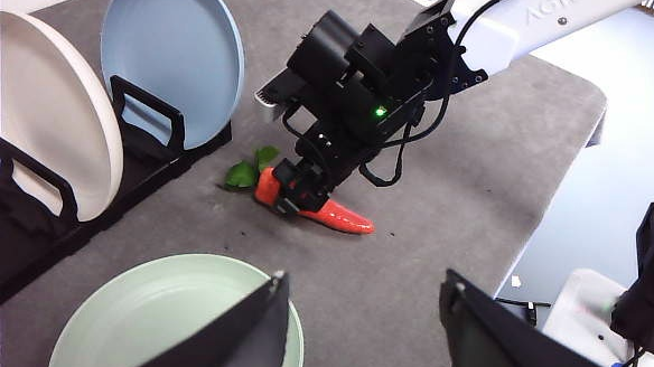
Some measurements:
> Which way is the green plate @ 155,304 from the fingertips, left or right, and how far in millimeters? Leave out the unit. Use signs: + is right.
-195
> find the forward offset of the green plate @ 155,304 from the fingertips along the gripper's axis
[millimeters] Leave out the unit.
287
